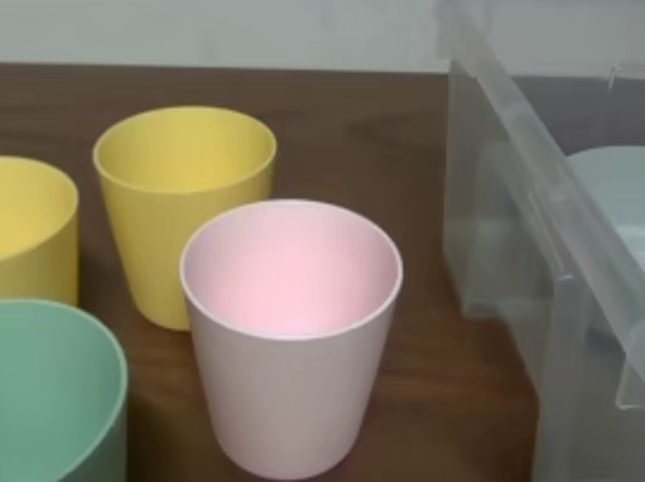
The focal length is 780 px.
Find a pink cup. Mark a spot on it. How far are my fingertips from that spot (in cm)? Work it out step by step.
Where the fingertips would meet: pixel (301, 462), depth: about 9.5 cm
Pink cup: pixel (291, 260), depth: about 30.4 cm
Ahead = object depth - fingertip depth = 30.4 - 9.5 = 20.9 cm
Right of the fingertips: about -0.6 cm
Down from the fingertips: about -0.5 cm
Total distance = sqrt(ahead^2 + right^2 + down^2) = sqrt(20.9^2 + (-0.6)^2 + (-0.5)^2) = 20.9 cm
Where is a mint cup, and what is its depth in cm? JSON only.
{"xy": [8, 375], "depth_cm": 25.3}
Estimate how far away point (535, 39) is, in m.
0.370
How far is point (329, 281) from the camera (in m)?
0.301
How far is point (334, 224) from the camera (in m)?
0.292
